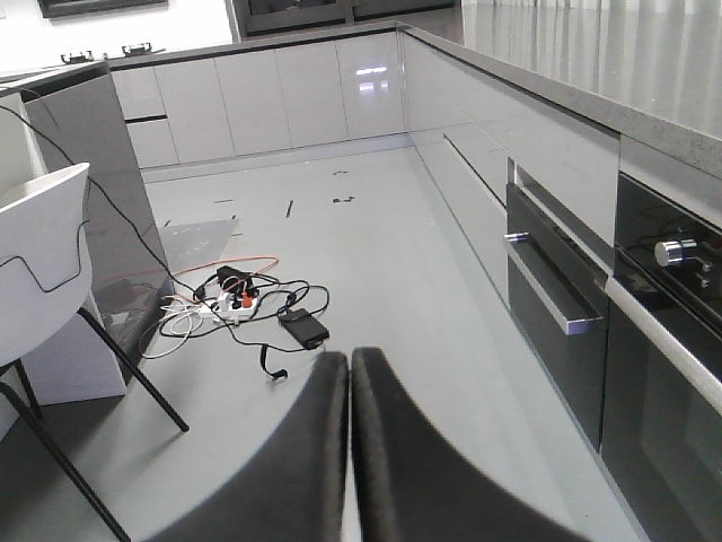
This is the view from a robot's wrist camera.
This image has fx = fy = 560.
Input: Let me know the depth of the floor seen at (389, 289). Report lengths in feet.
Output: Around 6.8 ft.
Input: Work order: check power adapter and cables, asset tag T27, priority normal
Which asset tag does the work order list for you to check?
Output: The work order lists asset tag T27.
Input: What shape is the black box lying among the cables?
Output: Rectangular, like a small block
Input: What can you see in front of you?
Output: I see a kitchen-like room with white cabinets, a long grey countertop on the right, part of a white chair on the left, and a tangle of cables lying in the middle.
